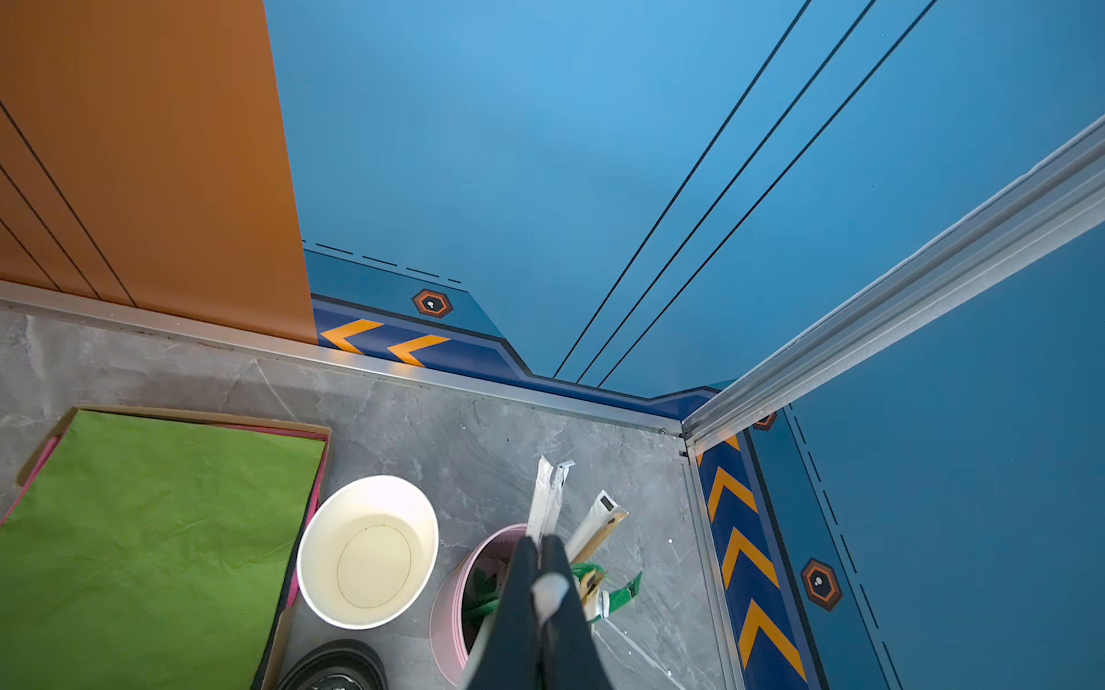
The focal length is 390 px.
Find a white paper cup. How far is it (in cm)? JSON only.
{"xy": [366, 559], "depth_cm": 34.4}
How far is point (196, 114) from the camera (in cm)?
30.0
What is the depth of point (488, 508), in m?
0.461
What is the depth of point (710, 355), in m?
0.527
